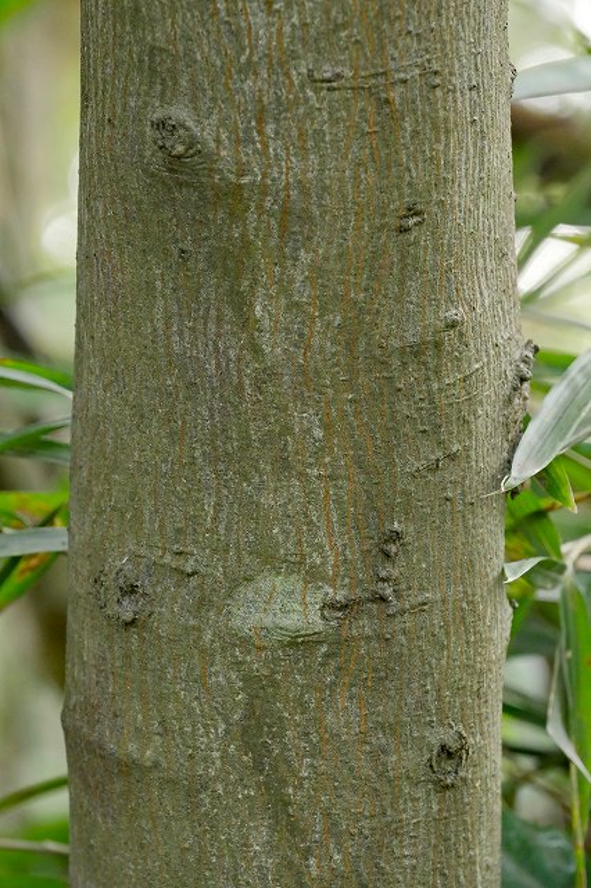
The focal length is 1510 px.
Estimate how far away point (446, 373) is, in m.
0.65
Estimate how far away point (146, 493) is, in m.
0.66
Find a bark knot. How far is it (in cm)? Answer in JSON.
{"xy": [450, 756], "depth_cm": 68.6}
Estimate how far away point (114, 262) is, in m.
0.65
